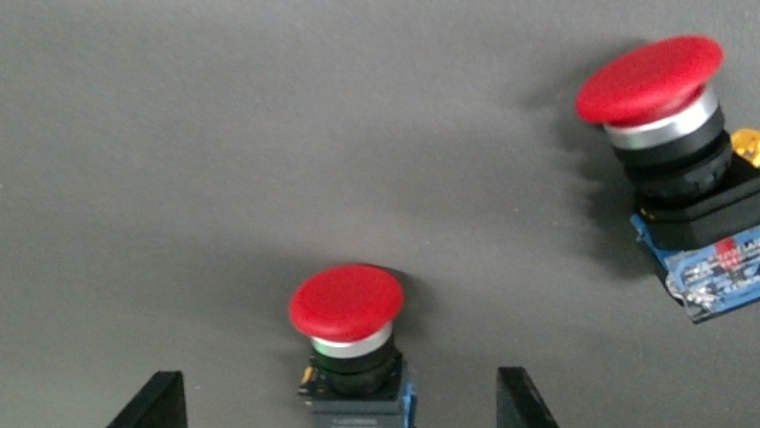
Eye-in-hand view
from the fingertips, is the red button near (350,364) under 4 cm away Yes
